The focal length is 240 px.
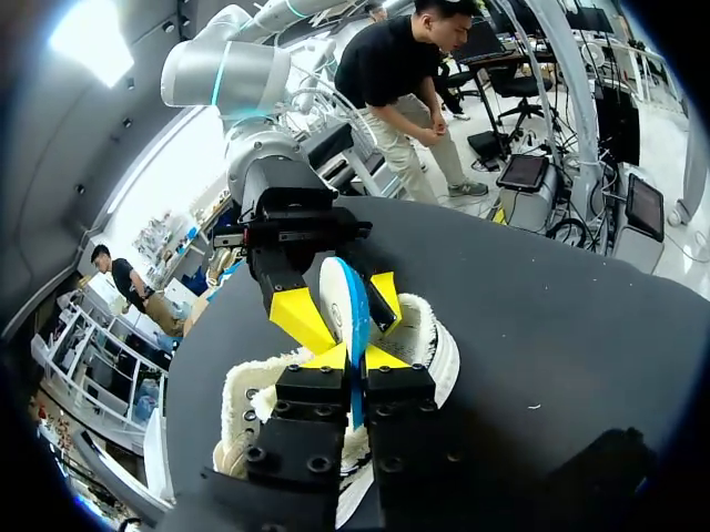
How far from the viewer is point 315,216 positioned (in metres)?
0.172

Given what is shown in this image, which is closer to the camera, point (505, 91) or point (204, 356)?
point (204, 356)

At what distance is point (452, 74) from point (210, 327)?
12.222 ft

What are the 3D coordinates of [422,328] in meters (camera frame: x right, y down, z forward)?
(0.039, 0.041, 0.135)

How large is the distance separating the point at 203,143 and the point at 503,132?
4.661 metres

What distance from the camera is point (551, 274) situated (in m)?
0.138

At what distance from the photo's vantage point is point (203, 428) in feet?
0.774

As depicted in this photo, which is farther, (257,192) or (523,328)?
(257,192)

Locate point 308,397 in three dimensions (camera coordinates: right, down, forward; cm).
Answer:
(-1.7, 4.8, 7.1)

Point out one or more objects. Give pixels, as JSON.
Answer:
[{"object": "insole", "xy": [342, 303]}]

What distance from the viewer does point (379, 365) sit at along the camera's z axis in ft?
0.290

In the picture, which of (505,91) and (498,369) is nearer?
(498,369)

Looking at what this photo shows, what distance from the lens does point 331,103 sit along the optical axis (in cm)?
163.9

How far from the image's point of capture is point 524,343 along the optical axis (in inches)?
4.90

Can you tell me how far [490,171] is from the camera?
144.7 centimetres

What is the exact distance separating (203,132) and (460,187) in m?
4.473

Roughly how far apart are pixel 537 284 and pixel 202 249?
4.437m

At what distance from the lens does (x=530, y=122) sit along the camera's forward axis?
1.407 metres
